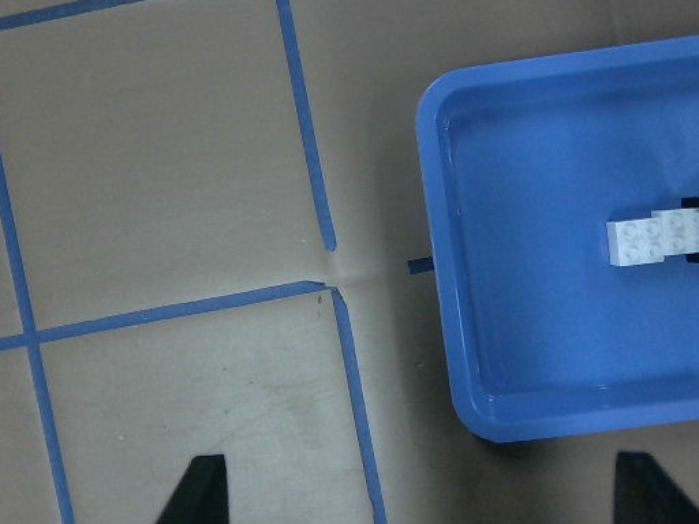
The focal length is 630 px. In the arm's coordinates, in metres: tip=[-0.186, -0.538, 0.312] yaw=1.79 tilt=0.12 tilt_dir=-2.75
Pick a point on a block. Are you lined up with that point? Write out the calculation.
Block: at (634, 238)
Going straight down, the gripper lands at: (404, 312)
Offset right in the image ≈ 0.163 m
Offset up in the image ≈ 0.053 m
Image right, in the arm's axes = (cos(yaw), sin(yaw)) = (cos(1.79), sin(1.79)) = (-0.217, 0.976)
Image up, in the arm's axes = (-sin(yaw), cos(yaw)) = (-0.976, -0.217)
Move = offset right × image right + offset up × image up = 0.163 × (-0.217, 0.976) + 0.053 × (-0.976, -0.217) = (-0.087, 0.148) m
Goal = tip + move = (-0.186, -0.538) + (-0.087, 0.148) = (-0.273, -0.390) m
Length of the move = √((-0.087)² + 0.148²) = 0.172 m
Lined up (within 0.02 m)? 0.172 ≥ 0.02, so no
